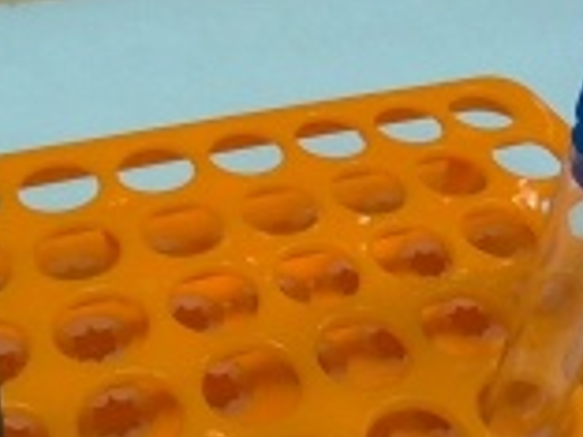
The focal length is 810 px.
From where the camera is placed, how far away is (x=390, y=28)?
0.36 metres

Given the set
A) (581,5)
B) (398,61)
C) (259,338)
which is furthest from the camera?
(581,5)

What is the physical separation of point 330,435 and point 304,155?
82 mm

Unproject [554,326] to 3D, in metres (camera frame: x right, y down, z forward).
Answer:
(0.042, 0.017, 0.128)

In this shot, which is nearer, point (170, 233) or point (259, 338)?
point (259, 338)

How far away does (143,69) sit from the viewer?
0.32 meters

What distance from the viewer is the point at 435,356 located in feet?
0.51

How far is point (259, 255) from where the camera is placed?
172 mm

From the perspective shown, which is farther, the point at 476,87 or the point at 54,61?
the point at 54,61

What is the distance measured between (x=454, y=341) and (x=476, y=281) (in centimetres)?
1.5

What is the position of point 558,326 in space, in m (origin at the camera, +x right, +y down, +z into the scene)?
(0.043, 0.017, 0.128)

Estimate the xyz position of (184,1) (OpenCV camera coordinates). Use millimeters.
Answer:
(-46, -95, 365)

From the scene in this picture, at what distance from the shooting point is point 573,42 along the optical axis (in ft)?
1.18

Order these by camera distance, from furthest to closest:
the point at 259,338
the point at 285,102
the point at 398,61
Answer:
the point at 398,61 > the point at 285,102 > the point at 259,338

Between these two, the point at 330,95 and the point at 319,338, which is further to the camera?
the point at 330,95

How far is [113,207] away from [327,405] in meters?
0.07

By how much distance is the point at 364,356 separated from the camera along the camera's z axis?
160 millimetres

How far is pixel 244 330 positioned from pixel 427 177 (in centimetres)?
7.2

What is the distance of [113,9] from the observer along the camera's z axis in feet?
1.17

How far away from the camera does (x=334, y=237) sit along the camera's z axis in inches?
7.03

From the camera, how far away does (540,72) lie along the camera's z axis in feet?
1.11

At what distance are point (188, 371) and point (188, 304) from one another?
0.072ft

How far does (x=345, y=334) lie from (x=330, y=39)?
0.21m
